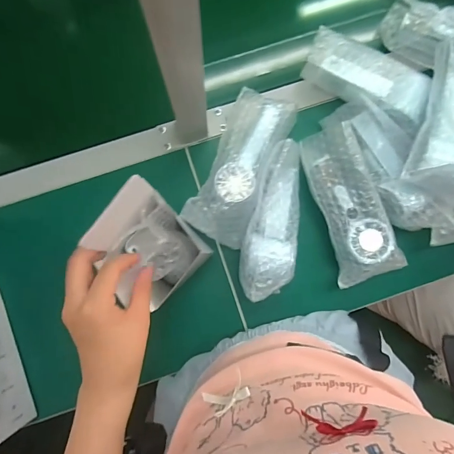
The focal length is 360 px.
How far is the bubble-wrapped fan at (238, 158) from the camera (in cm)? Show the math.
Opposite edges: (268, 97), (207, 236)
Actual size ≈ 20.4 cm
Apparent size = √((268 − 207)² + (236 − 97)²) = 152 px
Depth = focal length × actual size ÷ apparent size = 360 × 20.4 ÷ 152 = 48.3 cm
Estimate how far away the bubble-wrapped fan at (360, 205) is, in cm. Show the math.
Opposite edges: (319, 131), (374, 276)
Actual size ≈ 19.6 cm
Apparent size = √((374 − 319)² + (276 − 131)²) = 155 px
Depth = focal length × actual size ÷ apparent size = 360 × 19.6 ÷ 155 = 45.5 cm
